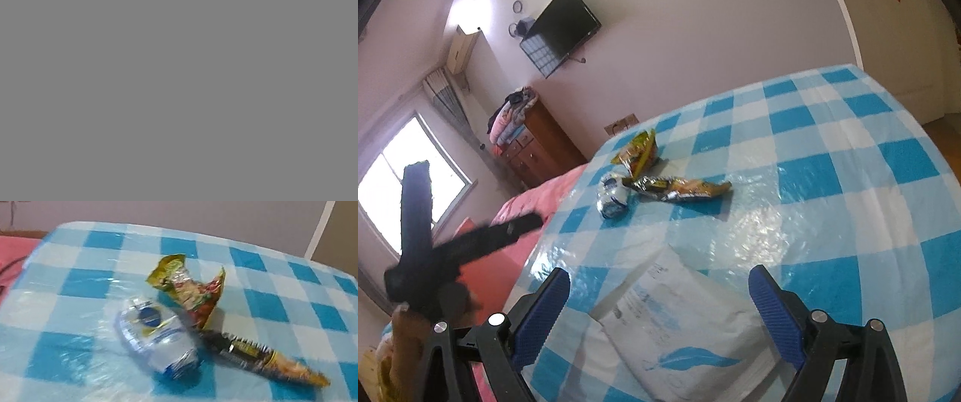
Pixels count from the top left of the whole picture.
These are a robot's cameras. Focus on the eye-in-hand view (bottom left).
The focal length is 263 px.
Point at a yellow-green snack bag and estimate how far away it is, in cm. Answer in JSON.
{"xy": [187, 286], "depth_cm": 25.9}
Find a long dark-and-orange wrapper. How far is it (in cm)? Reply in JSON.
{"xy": [269, 356], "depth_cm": 24.1}
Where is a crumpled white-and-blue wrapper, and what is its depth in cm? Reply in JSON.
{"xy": [155, 339], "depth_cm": 23.4}
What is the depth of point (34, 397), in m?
0.200
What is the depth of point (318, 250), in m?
0.936
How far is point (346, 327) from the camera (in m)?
0.315
